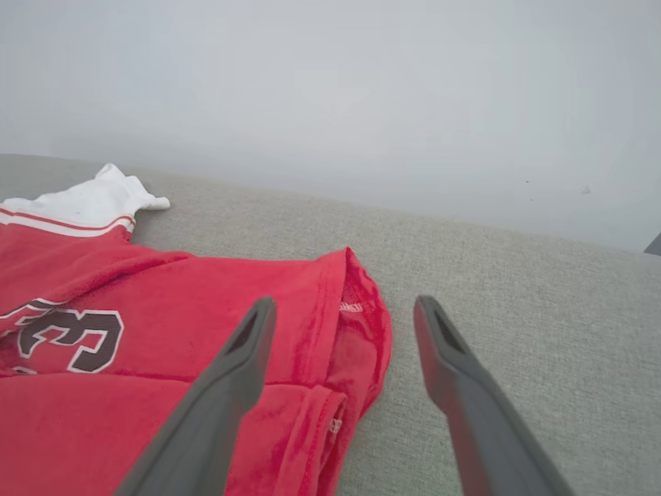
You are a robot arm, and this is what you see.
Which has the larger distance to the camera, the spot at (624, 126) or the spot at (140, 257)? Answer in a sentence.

Between the spot at (140, 257) and the spot at (624, 126), the one that lies farther from the camera is the spot at (624, 126).

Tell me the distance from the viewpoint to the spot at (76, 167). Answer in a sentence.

The spot at (76, 167) has a depth from the camera of 427 mm.

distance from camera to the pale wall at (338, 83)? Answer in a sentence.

The camera sees the pale wall at (338, 83) at a depth of 401 mm.

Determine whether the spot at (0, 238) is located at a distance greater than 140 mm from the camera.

Yes

